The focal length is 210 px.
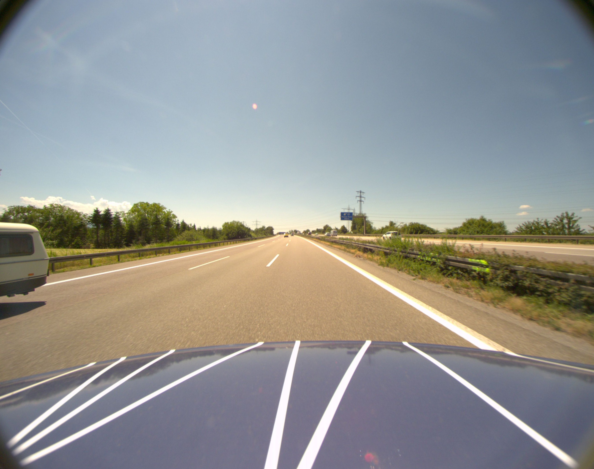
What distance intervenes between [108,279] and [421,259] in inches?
519

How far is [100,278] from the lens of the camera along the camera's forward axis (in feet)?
30.5

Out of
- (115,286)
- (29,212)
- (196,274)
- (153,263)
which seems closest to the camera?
(115,286)

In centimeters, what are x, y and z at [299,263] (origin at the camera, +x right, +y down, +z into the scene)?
(8, 148, 1151)

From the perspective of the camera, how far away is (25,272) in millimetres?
5006

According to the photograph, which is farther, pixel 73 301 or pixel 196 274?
pixel 196 274

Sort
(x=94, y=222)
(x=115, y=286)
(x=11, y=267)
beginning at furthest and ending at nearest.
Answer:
(x=94, y=222) > (x=115, y=286) > (x=11, y=267)

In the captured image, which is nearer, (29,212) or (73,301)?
(73,301)

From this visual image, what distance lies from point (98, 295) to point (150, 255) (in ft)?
53.6

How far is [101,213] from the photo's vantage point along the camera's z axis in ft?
148

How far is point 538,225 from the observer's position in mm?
24226

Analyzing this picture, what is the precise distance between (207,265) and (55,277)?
6.48 meters

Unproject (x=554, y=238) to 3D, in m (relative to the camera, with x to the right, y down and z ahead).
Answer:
(23.14, 0.15, 18.86)

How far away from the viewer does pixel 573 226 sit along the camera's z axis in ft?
66.5

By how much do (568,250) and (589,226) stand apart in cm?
1399

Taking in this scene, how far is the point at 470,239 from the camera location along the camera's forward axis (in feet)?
91.2

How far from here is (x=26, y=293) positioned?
5024mm

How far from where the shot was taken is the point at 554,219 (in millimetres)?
21475

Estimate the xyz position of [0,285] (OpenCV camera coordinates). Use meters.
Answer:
(-6.54, 1.07, 4.59)

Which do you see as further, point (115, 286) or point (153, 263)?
point (153, 263)

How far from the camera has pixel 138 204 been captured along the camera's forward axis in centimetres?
5285

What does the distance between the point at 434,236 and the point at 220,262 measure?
40581 millimetres

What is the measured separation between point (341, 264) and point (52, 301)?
10.3m
